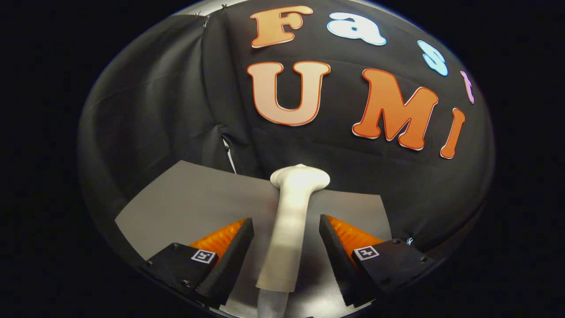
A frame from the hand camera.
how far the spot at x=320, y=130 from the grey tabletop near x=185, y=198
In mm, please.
546 millimetres
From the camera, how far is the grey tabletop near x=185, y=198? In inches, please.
7.8 inches
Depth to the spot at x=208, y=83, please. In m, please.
0.489 metres
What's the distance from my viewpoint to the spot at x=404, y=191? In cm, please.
57.2 centimetres
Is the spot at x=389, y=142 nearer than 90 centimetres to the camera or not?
yes
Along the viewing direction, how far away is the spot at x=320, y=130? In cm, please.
57.9 centimetres
